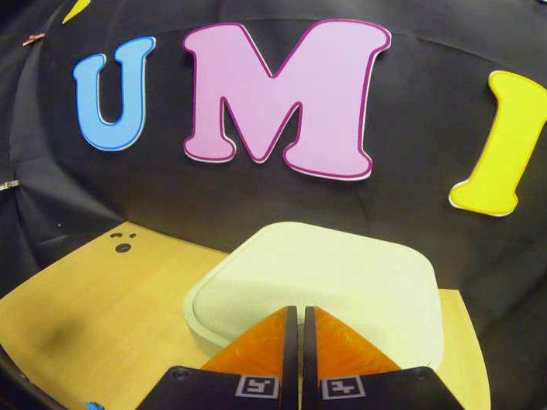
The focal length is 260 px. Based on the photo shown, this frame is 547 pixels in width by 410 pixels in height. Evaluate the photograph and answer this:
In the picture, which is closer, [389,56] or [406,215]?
[389,56]

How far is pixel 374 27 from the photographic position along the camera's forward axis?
0.25 m

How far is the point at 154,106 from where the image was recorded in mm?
430

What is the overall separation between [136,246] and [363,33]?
80.7cm

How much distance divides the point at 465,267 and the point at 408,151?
0.35 m

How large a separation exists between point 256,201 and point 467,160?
39.9 cm

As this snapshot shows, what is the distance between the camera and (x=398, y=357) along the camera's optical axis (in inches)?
4.60

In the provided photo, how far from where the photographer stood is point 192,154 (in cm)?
46.8

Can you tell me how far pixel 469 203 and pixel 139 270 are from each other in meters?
0.76

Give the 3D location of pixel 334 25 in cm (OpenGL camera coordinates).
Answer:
(7.8, 30.0, -26.5)

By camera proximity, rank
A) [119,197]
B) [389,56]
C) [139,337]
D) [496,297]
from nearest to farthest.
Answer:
[389,56], [139,337], [496,297], [119,197]

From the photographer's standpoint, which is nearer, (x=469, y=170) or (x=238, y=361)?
(x=238, y=361)

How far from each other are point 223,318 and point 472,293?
657 mm

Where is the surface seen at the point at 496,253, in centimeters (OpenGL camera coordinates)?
(48.1, -12.4, -36.8)

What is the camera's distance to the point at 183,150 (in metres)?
0.47

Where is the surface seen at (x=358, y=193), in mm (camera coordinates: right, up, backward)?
(146, 23, -407)

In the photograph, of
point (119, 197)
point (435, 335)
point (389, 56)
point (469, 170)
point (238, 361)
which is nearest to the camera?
point (238, 361)

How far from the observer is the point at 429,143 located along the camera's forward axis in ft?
1.04

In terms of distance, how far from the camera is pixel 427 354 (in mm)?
113

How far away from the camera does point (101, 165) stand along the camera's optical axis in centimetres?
58.4

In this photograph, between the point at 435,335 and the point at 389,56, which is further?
the point at 389,56

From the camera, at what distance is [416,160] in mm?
339

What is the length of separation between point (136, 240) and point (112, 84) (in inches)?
20.55
